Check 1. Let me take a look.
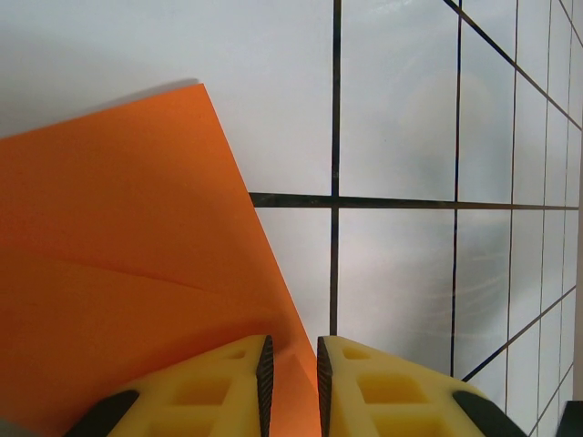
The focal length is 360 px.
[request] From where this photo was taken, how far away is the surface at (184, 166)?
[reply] Estimated at 3.1 inches.
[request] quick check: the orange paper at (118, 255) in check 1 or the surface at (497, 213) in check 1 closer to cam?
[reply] Closer: the orange paper at (118, 255) in check 1
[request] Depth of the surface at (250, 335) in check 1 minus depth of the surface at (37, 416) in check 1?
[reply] Estimated 1.2 inches.
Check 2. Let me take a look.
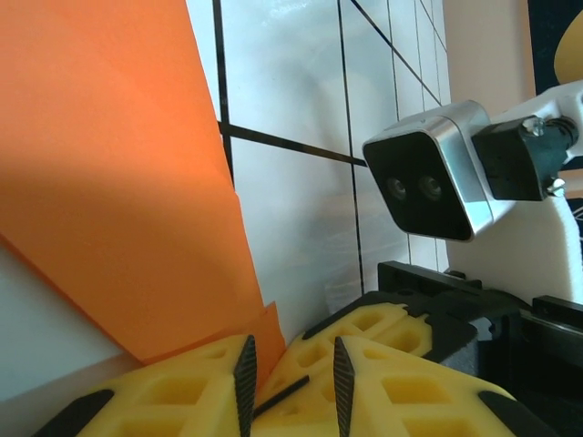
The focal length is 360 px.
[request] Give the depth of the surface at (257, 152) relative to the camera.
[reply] I'd say 5.0 inches.
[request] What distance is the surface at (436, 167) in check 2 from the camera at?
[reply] 4.4 inches.
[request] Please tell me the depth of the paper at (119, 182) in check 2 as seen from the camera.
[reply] Depth: 3.2 inches.
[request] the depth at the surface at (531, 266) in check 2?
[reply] It's 5.0 inches away.
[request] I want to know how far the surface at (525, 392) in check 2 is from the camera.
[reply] Depth: 4.5 inches.
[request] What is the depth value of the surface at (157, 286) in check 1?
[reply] I'd estimate 3.0 inches.
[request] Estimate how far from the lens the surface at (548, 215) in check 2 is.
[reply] 4.7 inches.
